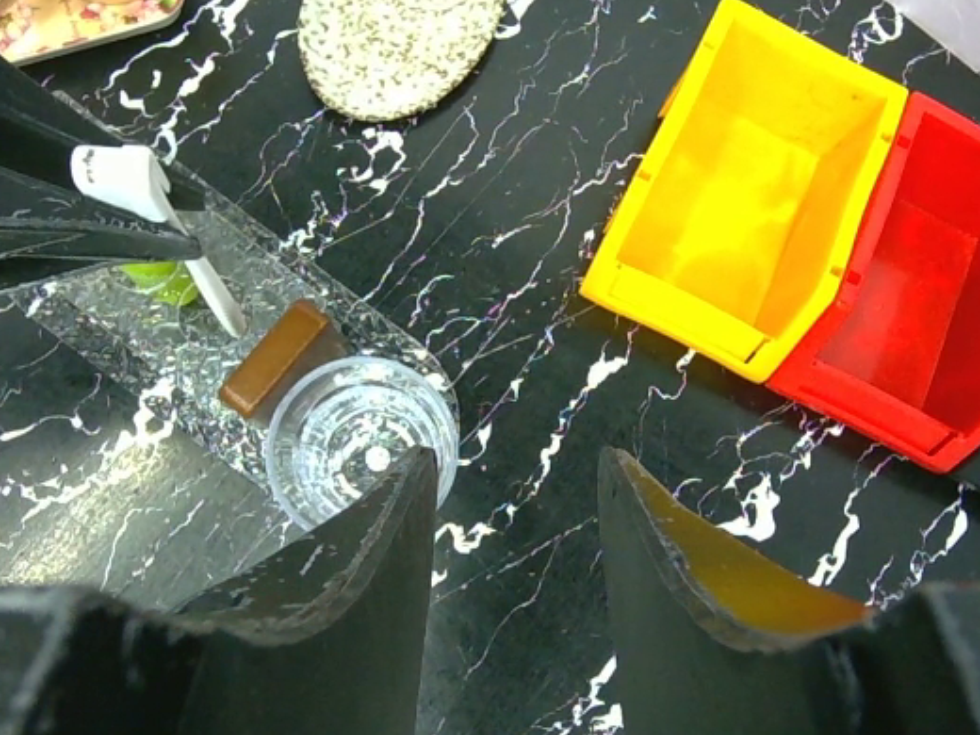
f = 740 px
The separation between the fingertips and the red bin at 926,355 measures 0.412 m.
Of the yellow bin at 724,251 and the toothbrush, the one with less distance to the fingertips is the toothbrush.
